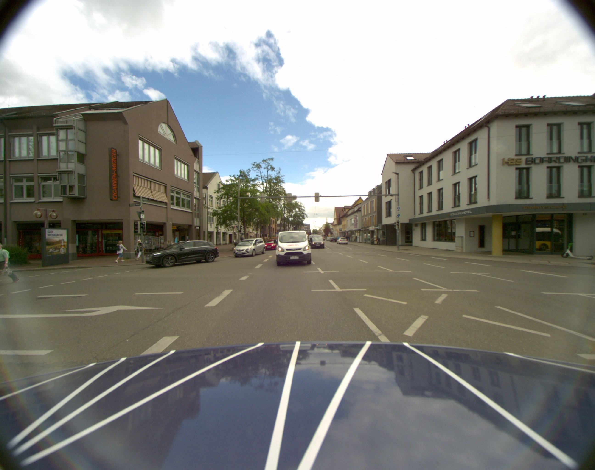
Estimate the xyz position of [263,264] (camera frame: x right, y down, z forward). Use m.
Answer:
(-2.27, 1.73, 13.56)

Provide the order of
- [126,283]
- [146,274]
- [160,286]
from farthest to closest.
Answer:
[146,274] → [126,283] → [160,286]

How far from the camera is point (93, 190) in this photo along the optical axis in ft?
56.2

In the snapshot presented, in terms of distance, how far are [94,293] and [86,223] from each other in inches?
764

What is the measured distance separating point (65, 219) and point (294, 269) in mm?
20345

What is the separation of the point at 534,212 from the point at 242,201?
85.4 feet

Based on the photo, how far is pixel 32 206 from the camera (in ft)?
57.7

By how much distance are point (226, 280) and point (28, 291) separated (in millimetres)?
7215

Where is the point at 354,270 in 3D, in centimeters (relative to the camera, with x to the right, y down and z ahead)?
(274, 164, 1030)

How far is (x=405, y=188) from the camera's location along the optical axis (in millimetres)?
28394

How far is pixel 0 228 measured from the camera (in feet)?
68.5

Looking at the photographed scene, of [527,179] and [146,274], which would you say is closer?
[146,274]

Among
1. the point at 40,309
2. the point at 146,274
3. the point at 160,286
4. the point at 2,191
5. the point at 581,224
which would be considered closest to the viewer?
the point at 40,309

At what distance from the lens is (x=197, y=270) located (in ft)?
39.1

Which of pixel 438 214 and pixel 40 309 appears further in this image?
pixel 438 214

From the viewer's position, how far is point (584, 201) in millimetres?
15339

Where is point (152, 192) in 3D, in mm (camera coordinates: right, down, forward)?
(-13694, -4161, 19555)

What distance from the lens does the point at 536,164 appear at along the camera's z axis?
15.5 metres

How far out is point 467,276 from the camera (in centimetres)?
906

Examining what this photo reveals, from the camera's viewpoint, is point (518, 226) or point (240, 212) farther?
point (240, 212)

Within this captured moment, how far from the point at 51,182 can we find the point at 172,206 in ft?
32.4

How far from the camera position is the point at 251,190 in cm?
2564

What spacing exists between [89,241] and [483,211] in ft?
114
